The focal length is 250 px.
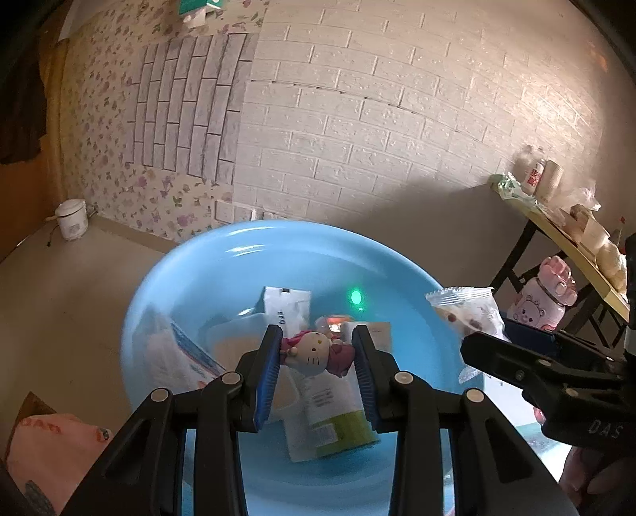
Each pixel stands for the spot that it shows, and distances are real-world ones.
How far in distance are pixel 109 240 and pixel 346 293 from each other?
1525 millimetres

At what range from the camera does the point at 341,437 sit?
0.129 meters

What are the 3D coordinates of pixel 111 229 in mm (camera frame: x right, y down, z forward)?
(-1281, -245, 1095)

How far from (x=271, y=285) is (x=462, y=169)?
0.732m

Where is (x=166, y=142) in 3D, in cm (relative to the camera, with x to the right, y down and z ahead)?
(-63.2, -53.0, 77.3)

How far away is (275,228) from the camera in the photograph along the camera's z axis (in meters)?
0.240

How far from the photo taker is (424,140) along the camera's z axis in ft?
2.062

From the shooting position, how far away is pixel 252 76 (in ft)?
1.961

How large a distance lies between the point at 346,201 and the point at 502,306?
86.2 cm

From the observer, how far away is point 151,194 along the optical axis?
0.933 metres

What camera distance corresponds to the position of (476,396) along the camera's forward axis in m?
0.061

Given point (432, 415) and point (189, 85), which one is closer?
point (432, 415)

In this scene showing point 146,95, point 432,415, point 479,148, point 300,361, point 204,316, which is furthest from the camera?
point 146,95

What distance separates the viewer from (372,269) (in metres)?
0.252

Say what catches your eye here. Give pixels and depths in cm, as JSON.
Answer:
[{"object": "small glossy cat figurine", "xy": [316, 351], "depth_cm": 10.6}]

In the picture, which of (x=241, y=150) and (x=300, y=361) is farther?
(x=241, y=150)

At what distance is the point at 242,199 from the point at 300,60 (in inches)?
21.63

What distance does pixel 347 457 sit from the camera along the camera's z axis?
0.458ft
